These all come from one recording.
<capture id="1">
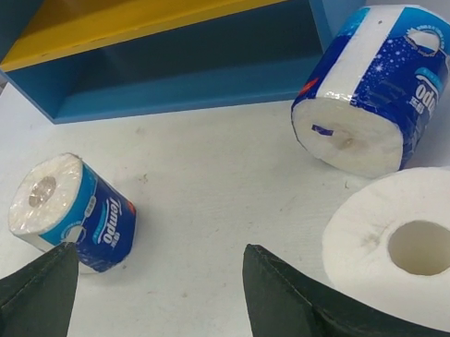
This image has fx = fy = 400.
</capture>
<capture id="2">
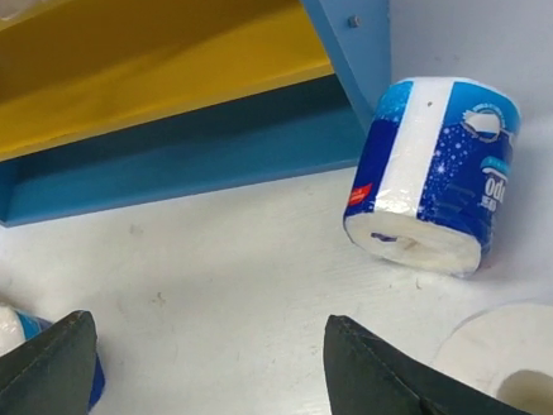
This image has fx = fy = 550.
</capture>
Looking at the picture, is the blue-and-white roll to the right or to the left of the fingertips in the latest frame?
right

